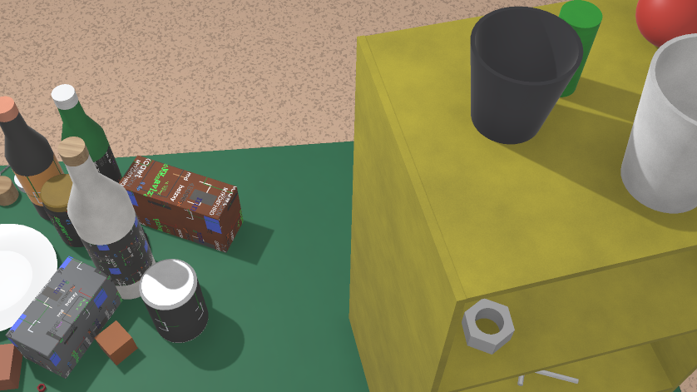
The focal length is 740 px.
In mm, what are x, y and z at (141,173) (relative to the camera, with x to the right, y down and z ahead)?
(-299, -33, 1074)

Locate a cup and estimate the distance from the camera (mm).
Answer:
(671, 141), 455 mm

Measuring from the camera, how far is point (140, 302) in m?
1.06

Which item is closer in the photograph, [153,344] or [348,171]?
[153,344]

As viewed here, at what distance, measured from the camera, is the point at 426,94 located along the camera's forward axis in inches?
22.71

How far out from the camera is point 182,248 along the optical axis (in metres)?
1.11

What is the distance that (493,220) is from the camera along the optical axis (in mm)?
511

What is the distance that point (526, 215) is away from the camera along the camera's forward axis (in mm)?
514

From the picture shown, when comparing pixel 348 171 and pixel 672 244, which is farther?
pixel 348 171

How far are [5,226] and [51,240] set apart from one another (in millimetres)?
69

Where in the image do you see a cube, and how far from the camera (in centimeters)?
(116,343), 98.6 centimeters

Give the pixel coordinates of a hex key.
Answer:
(550, 374)

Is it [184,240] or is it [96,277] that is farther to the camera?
[184,240]

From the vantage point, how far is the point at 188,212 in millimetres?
1047

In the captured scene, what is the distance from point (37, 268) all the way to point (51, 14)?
4.970ft

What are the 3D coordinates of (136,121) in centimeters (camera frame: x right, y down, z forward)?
(-59.8, -21.2, 209.9)

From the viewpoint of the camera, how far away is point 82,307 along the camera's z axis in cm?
97.0

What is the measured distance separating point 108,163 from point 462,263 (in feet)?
2.41

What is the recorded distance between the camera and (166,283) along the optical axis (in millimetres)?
954

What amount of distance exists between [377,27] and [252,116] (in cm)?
52.0
